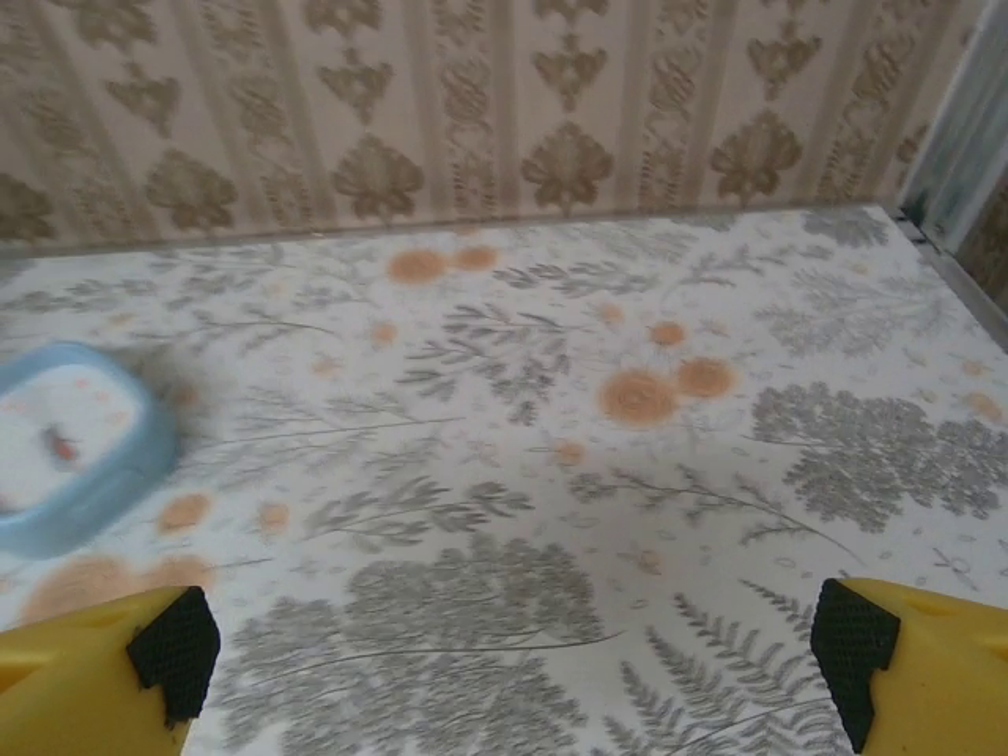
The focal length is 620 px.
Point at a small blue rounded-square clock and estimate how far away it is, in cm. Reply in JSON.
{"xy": [88, 440], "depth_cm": 28.9}
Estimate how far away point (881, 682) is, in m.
0.079
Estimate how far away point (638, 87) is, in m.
0.417
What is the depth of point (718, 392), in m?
0.334
